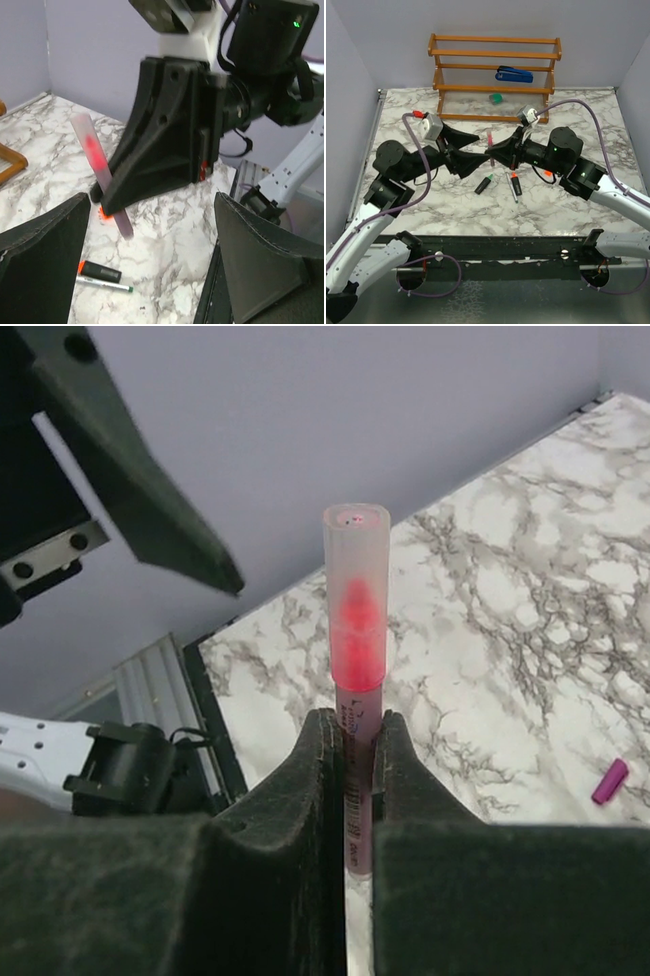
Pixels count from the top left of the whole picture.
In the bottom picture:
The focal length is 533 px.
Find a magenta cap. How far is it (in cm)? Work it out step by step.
Pixel: (608, 780)
Endpoints: (597, 804), (625, 763)
Apparent size = √((625 − 597)² + (804 − 763)²) = 50 px
True size ≈ 4.3 cm
Distance = focal length × true size / apparent size = 533 × 4.3 / 50 = 45.8 cm
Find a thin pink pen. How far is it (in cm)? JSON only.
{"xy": [356, 617], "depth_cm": 10.7}
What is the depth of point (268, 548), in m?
0.724
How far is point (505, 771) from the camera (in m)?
0.481
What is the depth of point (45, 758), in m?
0.419
